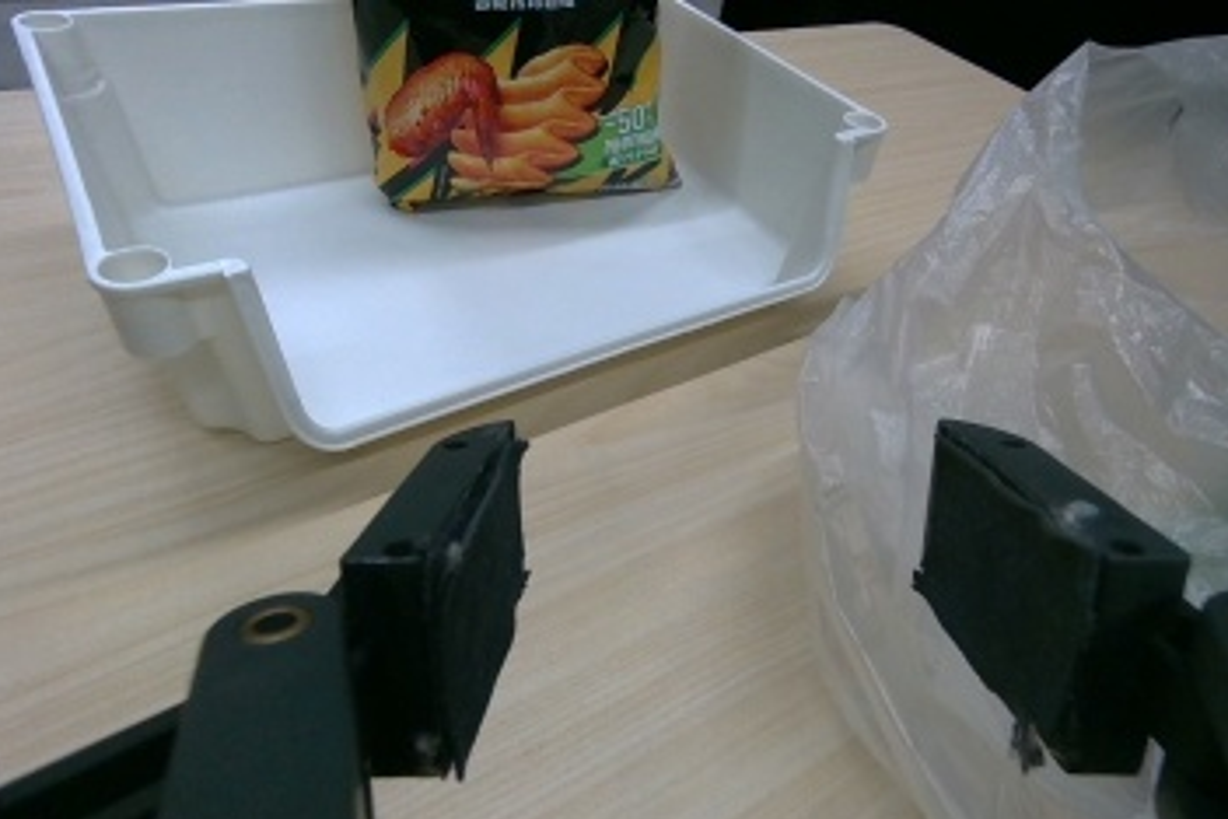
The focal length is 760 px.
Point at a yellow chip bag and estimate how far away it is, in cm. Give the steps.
Position in the image: (509, 82)
Edge pixels: (369, 106), (658, 83)
Size in the image = √((658 - 369)² + (106 - 83)²) = 290 px
True size ≈ 13.1 cm
Distance = focal length × true size / size in the image = 760 × 13.1 / 290 = 34.3 cm
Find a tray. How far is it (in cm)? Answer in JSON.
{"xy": [337, 316], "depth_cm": 31.1}
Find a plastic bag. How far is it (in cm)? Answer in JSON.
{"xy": [1145, 288], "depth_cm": 16.1}
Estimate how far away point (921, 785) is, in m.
0.19
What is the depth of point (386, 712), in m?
0.07
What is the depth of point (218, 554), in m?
0.23
